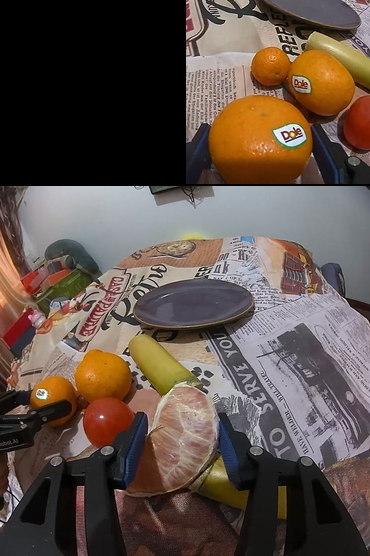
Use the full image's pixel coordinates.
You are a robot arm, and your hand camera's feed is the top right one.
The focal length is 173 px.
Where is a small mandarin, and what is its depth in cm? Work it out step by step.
Position in the image: (271, 66)
Opposite edges: (264, 86), (275, 47)
Size in the image = √((275 - 264)² + (86 - 47)²) = 41 px
Physical size ≈ 3.8 cm
Depth = focal length × physical size / size in the image = 173 × 3.8 / 41 = 16.0 cm
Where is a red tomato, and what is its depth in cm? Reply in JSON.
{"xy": [368, 123], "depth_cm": 11.6}
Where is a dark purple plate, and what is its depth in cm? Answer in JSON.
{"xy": [306, 3], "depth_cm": 27.7}
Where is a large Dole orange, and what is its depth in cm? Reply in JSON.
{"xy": [258, 143], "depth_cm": 8.2}
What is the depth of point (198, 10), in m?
0.22
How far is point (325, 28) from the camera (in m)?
0.24
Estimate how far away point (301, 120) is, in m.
0.10
